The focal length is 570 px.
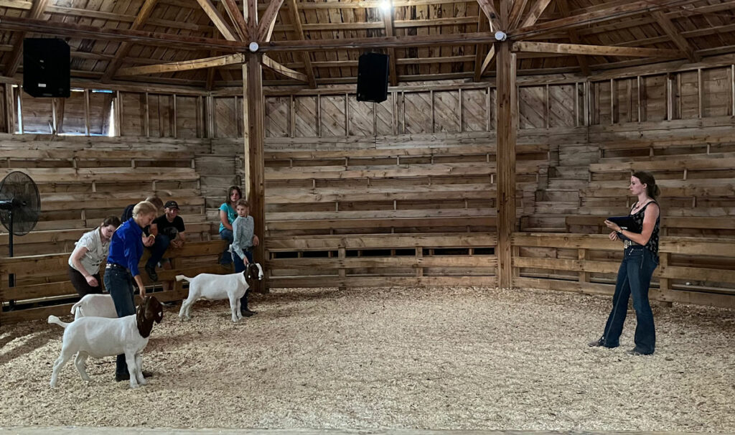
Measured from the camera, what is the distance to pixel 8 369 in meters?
5.37

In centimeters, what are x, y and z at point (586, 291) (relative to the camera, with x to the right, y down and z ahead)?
(341, 114, 881)

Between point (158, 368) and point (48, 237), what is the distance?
6044 millimetres

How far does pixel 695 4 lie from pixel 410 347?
1013 centimetres

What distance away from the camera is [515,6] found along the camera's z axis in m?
9.39

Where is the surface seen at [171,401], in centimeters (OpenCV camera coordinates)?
(-152, 143, 439)

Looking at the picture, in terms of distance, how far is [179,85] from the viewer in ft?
50.0

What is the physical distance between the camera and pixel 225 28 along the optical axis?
380 inches

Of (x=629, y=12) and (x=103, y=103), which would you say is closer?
(x=629, y=12)

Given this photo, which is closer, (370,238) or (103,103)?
(370,238)

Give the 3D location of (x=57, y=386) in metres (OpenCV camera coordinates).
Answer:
(-2.62, 1.43, 4.80)

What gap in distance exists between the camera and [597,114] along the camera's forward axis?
14.4 metres

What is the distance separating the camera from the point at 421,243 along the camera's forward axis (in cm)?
987

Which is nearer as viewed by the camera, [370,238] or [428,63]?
[370,238]

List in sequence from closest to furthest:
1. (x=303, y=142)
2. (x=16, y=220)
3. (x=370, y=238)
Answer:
(x=16, y=220) → (x=370, y=238) → (x=303, y=142)

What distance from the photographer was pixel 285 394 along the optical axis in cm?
450

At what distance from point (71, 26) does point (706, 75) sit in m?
13.2

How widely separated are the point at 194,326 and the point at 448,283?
449 cm

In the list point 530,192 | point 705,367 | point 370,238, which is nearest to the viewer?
point 705,367

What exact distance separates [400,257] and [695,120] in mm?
8273

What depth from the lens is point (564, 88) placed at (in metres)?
14.6

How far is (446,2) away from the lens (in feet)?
41.9

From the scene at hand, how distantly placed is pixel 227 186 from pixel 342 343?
882cm
